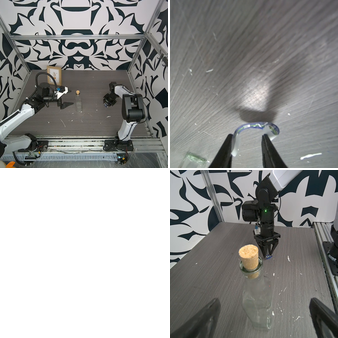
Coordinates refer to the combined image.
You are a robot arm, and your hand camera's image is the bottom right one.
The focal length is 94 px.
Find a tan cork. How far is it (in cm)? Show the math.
Location: (249, 257)
Opposite edges: (246, 245), (253, 269)
Apparent size = sqrt((253 - 246)**2 + (269 - 245)**2) = 25 px
True size ~ 2.8 cm
Depth = focal length * true size / apparent size = 94 * 2.8 / 25 = 10.5 cm
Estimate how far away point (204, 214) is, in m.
0.629
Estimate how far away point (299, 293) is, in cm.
34.2
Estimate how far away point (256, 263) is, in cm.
11.2
